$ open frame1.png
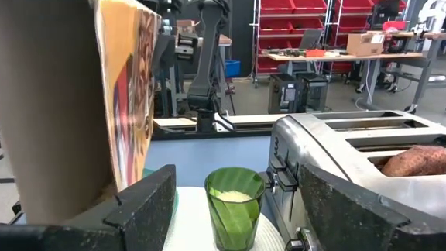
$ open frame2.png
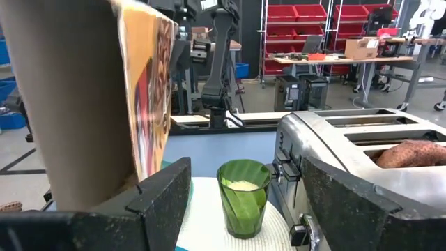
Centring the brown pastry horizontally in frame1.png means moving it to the left.
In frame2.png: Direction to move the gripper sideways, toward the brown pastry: right.
